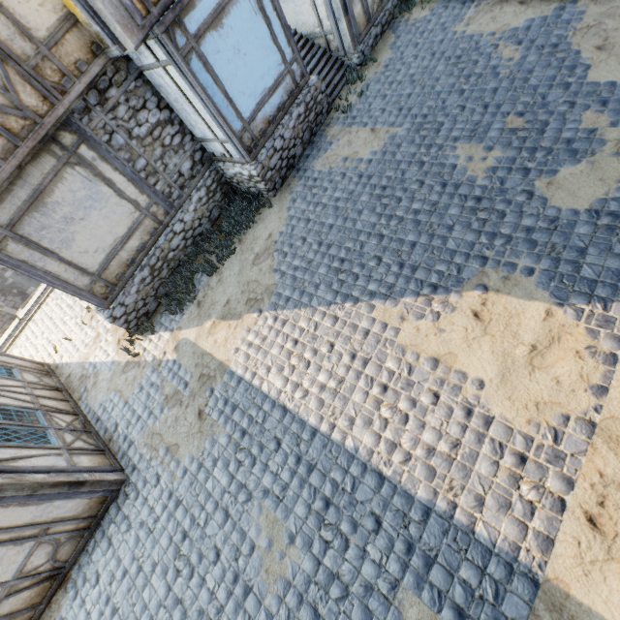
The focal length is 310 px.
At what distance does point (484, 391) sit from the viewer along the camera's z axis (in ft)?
15.0

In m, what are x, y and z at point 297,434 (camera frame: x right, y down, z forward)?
(-0.21, 2.20, 5.47)

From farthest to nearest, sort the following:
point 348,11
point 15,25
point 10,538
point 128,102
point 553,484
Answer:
point 348,11
point 128,102
point 10,538
point 15,25
point 553,484

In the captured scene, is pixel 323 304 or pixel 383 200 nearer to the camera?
pixel 323 304

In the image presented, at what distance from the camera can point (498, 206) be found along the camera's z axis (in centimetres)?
568

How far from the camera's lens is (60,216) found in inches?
257

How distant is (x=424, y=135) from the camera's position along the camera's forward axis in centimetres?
716

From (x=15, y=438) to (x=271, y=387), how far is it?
4932 millimetres

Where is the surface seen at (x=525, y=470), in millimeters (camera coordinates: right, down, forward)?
(2789, 2075, 4012)

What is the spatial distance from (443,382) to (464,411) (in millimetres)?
498

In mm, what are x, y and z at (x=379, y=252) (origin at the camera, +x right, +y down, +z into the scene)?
(1418, -1180, 6348)

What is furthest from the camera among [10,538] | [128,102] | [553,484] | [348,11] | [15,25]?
[348,11]

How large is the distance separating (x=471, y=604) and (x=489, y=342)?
3.32m

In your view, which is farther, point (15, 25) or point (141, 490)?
point (141, 490)

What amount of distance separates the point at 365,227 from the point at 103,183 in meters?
5.92

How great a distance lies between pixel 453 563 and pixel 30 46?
32.6 feet

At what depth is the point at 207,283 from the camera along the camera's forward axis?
8195 millimetres

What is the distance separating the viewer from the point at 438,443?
4535 mm

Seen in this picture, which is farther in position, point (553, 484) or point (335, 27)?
point (335, 27)

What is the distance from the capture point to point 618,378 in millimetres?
4004

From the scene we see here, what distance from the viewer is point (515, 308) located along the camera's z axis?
4.85 m

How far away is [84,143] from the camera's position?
21.2ft

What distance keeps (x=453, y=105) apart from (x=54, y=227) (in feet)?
30.3
